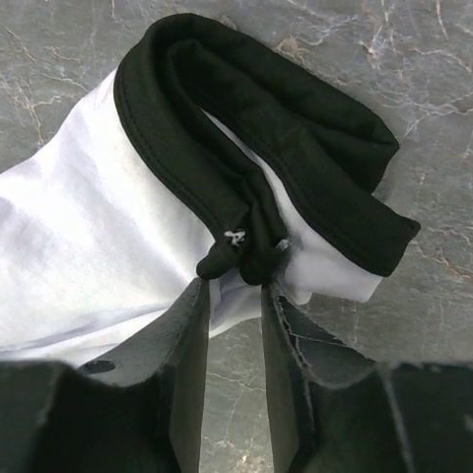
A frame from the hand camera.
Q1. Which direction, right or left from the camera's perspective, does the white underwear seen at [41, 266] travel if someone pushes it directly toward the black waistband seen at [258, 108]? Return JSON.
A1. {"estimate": "right"}

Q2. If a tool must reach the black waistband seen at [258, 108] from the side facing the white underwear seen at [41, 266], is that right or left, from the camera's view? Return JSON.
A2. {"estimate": "left"}

